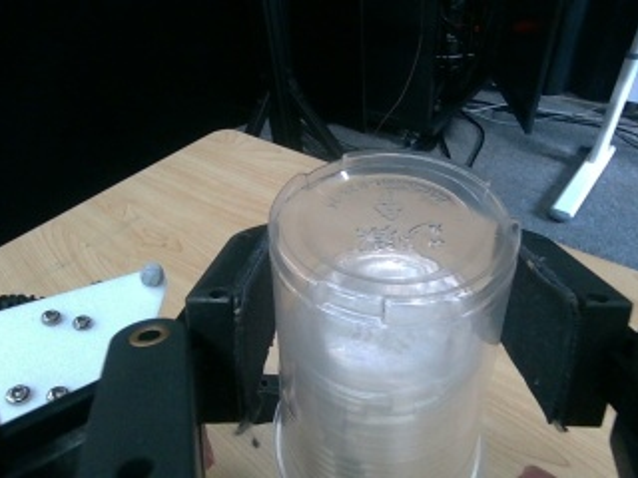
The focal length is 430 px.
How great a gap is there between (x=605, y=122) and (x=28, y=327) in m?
1.657

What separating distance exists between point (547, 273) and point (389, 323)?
0.101ft

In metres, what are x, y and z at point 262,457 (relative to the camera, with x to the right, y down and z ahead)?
(-0.034, 0.133, 0.265)

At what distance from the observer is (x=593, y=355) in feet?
0.228

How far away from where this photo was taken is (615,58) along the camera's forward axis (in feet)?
5.472

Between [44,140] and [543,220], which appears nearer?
[44,140]

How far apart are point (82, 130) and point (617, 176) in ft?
5.412

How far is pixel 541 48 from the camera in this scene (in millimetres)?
1341

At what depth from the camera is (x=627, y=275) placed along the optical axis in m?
0.339

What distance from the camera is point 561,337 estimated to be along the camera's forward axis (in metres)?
0.072

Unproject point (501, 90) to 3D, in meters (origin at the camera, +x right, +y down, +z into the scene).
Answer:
(0.754, -0.614, 1.742)

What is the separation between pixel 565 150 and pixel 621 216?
1.349ft

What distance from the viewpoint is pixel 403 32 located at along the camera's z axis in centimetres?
133.5

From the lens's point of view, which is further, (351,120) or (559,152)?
(559,152)

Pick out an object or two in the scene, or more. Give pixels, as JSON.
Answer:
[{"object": "upturned bottom cup", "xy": [389, 289]}]

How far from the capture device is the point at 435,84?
1.554m

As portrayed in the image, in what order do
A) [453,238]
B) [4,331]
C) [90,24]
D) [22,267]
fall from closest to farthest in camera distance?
[453,238] < [4,331] < [22,267] < [90,24]

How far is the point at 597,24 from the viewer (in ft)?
5.445
